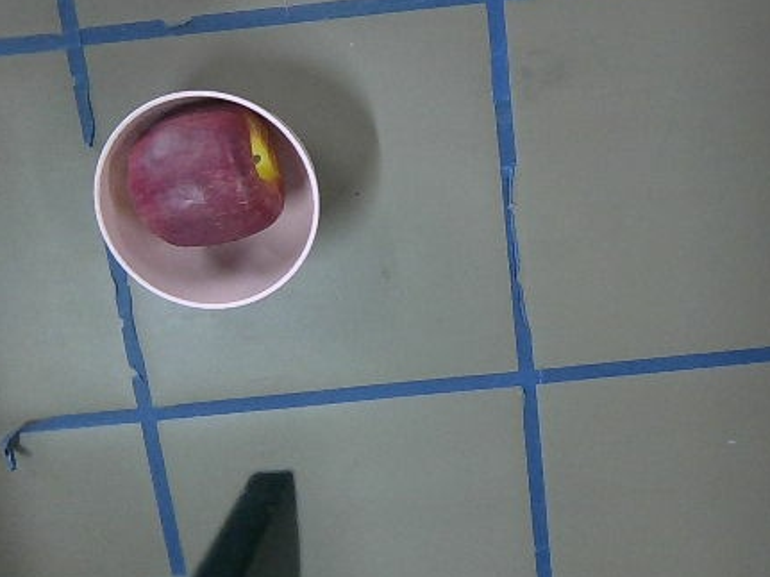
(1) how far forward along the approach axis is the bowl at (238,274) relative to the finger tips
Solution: Still 31.6 centimeters.
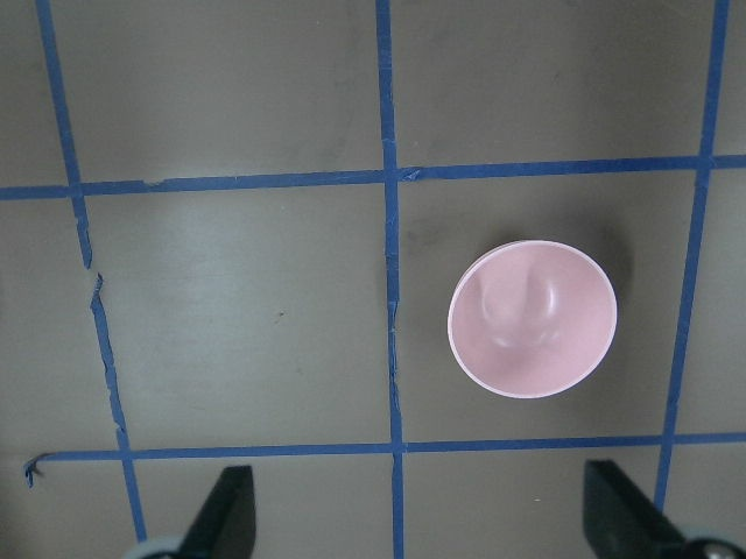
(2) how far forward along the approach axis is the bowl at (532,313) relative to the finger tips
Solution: Still 27.9 centimeters.
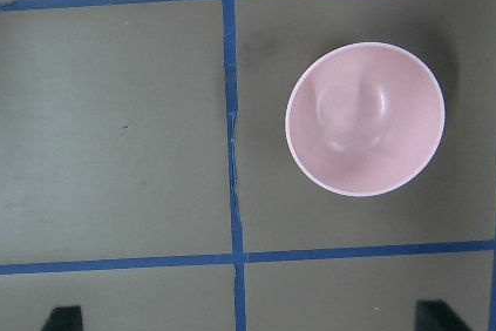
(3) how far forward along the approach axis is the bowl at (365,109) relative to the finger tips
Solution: Still 30.6 centimeters.
